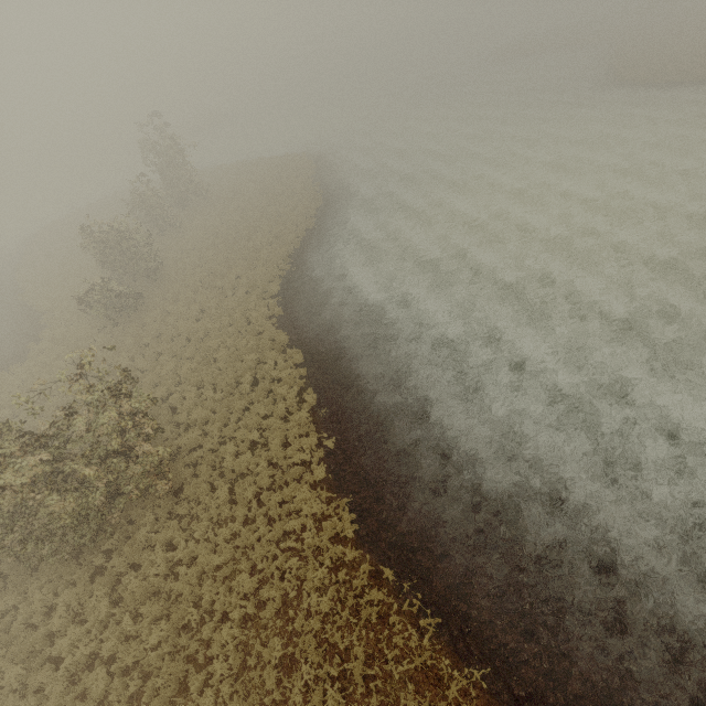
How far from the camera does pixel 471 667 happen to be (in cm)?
837

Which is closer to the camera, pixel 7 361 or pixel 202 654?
pixel 202 654

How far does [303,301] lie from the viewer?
20391 mm

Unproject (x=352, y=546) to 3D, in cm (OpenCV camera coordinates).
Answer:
(-2, 588, 1073)

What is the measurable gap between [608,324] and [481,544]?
1113 centimetres

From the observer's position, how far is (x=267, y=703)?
851cm

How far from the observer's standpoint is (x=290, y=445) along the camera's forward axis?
539 inches

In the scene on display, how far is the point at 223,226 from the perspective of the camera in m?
29.0

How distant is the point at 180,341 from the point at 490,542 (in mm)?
17356

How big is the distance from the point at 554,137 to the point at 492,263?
67.7ft

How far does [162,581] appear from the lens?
1096cm

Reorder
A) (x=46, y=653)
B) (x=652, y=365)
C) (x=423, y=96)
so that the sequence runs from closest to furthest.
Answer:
(x=46, y=653)
(x=652, y=365)
(x=423, y=96)

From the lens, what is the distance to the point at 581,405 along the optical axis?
41.8 ft

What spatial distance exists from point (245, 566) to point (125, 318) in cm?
1824

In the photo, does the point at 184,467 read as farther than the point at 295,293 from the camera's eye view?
No

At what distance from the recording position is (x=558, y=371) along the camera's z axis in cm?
1395

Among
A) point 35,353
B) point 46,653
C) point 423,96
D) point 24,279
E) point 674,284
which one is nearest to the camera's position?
point 46,653

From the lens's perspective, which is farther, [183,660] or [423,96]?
[423,96]
